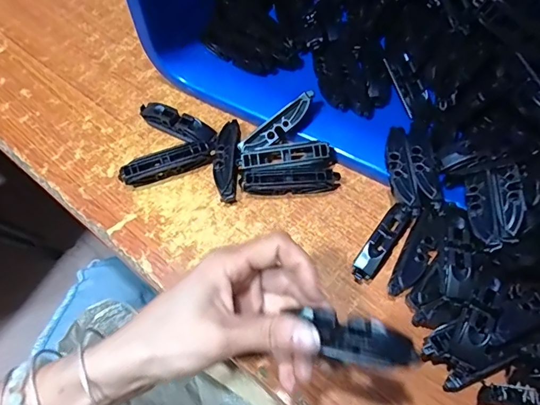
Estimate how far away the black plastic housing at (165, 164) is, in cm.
36.8
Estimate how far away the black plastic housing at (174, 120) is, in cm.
38.9
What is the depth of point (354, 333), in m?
0.220
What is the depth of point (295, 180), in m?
0.351
